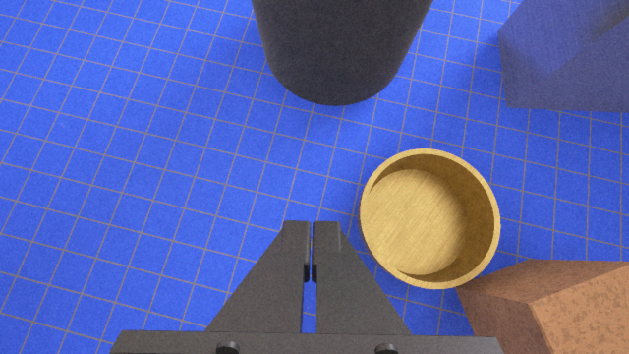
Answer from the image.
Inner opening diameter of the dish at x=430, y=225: 2.7 inches
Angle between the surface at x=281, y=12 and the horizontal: 89 degrees
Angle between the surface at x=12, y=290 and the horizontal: 0 degrees
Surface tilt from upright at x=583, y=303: 90 degrees
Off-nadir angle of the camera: 14 degrees
